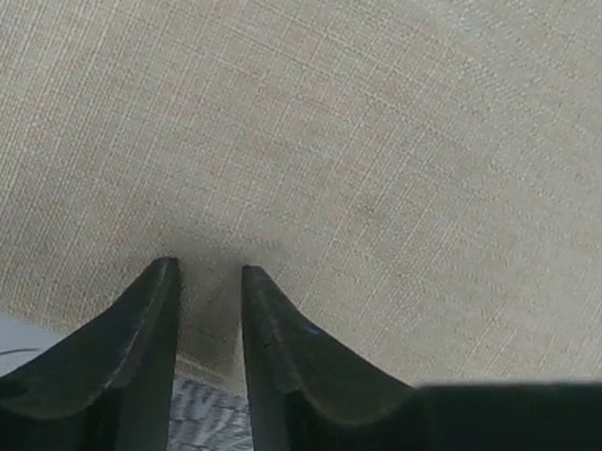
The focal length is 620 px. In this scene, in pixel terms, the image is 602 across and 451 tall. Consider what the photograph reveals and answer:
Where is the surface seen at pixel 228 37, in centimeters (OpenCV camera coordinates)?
(-1.6, -4.2, 13.5)

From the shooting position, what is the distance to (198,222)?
0.481 feet

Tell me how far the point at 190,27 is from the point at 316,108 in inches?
1.34

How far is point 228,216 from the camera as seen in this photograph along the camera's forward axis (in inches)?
5.83

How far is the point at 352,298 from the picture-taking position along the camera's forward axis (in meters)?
0.162

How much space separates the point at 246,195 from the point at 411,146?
0.137 ft

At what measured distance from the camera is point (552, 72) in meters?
0.158

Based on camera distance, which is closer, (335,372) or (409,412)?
(409,412)

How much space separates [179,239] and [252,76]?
0.042m

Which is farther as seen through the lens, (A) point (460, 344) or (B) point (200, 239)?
(A) point (460, 344)

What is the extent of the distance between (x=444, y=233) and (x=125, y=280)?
0.264 ft

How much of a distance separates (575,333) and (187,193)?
114 mm

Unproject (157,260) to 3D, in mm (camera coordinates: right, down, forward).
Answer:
(-33, 8, 140)

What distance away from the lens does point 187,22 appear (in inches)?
5.21

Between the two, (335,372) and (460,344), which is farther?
(460,344)

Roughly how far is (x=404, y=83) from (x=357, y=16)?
0.019 meters

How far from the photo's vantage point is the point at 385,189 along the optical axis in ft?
0.511

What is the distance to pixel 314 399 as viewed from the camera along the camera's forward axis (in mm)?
71

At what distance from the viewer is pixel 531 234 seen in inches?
6.69

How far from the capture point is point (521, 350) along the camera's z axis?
0.179 metres

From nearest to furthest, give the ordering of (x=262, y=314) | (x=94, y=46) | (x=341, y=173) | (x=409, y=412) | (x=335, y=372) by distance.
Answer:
(x=409, y=412), (x=335, y=372), (x=262, y=314), (x=94, y=46), (x=341, y=173)

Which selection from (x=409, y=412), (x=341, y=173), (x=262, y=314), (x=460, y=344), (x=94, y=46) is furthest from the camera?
(x=460, y=344)

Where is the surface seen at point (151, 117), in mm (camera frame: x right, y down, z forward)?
(-34, -24, 136)
